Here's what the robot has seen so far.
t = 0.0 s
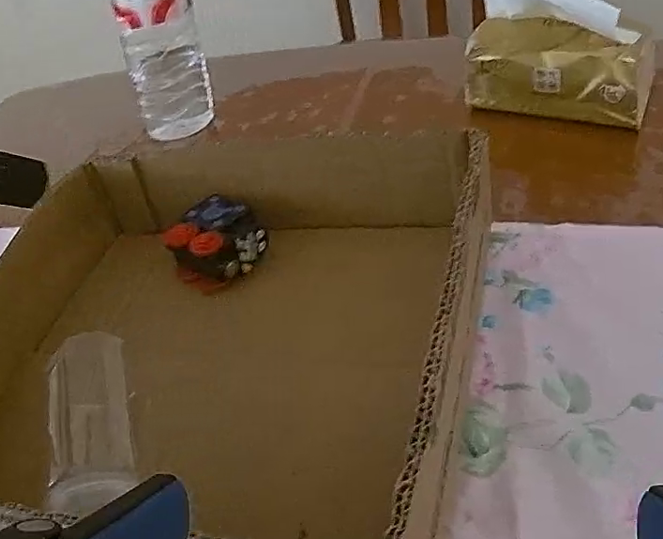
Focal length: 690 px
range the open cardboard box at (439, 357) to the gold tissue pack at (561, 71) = 31 cm
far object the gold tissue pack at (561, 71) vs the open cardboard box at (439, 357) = the gold tissue pack
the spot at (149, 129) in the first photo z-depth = 58 cm
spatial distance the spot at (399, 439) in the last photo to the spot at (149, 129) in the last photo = 40 cm
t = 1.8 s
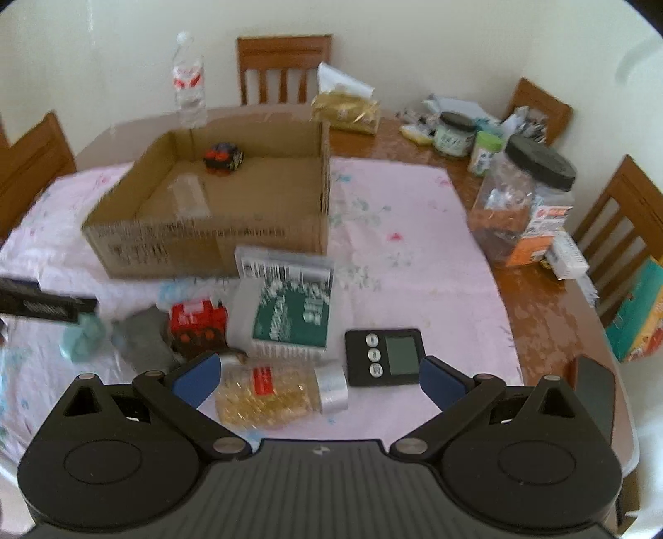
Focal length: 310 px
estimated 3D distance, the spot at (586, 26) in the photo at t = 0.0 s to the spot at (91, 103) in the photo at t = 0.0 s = 49 cm
